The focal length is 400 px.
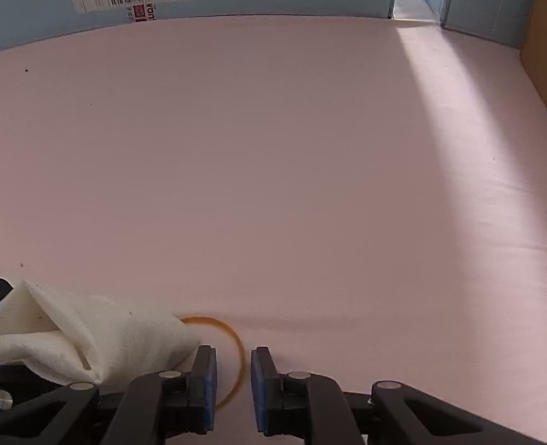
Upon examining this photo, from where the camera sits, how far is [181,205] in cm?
21.3

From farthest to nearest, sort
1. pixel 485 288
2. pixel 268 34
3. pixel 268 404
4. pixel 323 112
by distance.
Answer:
pixel 268 34 → pixel 323 112 → pixel 485 288 → pixel 268 404

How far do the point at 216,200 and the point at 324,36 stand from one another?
19.2cm

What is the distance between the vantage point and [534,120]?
268mm

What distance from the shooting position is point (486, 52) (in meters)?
0.32

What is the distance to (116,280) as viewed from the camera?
0.19 meters

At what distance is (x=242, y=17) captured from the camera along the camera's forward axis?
338mm

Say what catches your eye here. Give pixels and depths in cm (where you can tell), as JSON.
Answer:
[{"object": "pink table", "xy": [287, 178], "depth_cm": 22.4}, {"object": "rubber band", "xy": [232, 359]}]

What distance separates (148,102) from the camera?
265 mm

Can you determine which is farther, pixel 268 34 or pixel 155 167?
pixel 268 34

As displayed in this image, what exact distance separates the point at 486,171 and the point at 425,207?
0.06 metres

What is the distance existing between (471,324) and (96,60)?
1.083 feet

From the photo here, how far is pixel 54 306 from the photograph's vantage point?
0.11 meters

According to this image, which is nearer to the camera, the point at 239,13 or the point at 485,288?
the point at 485,288

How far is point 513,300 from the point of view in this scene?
0.18 meters

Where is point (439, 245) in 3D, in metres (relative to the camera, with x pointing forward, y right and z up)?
(0.200, 0.087, -0.010)

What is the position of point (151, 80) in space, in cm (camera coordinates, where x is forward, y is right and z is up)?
(28.1, -8.8, 10.6)

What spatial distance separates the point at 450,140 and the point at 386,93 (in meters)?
0.06
